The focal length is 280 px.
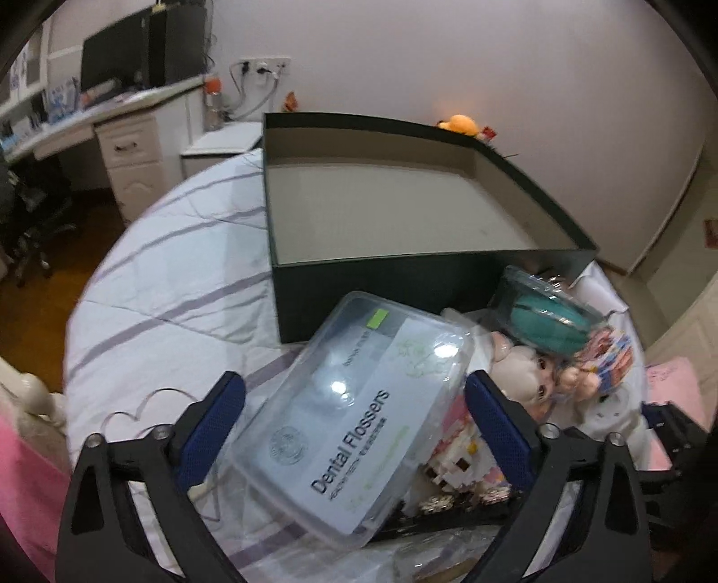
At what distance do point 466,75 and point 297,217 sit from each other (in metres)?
1.319

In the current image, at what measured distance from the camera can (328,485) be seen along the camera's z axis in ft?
0.225

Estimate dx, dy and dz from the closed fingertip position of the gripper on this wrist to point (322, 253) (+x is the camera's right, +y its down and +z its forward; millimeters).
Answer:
(-19, -63, 50)

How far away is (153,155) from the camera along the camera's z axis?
68.3 centimetres

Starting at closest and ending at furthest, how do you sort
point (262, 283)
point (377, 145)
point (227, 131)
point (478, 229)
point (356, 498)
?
point (356, 498) → point (262, 283) → point (478, 229) → point (377, 145) → point (227, 131)

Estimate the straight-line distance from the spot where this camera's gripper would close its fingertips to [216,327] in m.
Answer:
0.073

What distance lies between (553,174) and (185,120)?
195.6cm

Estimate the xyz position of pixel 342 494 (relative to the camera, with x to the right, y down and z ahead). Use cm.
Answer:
(-0.3, 5.9, 6.7)

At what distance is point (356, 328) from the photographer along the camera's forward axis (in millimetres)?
102

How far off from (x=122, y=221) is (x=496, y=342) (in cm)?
172.7

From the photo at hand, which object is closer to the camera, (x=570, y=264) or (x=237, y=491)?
(x=237, y=491)

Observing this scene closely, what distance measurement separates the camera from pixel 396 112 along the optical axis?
1082 millimetres

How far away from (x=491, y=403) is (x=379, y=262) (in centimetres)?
6.7

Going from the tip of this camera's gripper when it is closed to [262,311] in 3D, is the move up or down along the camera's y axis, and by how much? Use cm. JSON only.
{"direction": "up", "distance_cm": 2.6}

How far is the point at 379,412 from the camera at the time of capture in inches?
3.18

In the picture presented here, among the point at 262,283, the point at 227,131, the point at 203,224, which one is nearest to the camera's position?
the point at 262,283

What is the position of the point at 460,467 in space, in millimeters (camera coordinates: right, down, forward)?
(44, 70, 90)

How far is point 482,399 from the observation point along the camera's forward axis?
8.8cm

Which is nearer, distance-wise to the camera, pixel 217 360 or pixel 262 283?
pixel 217 360

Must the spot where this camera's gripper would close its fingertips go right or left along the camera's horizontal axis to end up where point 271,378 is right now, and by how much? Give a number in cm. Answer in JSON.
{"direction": "left", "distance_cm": 3.8}

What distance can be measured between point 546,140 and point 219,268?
1734mm

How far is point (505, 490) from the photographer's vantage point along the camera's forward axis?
0.292ft

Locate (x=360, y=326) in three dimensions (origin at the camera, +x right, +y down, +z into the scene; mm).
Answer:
(3, 12, 102)

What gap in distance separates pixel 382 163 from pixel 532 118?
1.416 meters

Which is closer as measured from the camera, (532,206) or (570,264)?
(570,264)

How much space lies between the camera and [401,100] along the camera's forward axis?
1.032 m

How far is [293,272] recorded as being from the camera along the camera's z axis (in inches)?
3.83
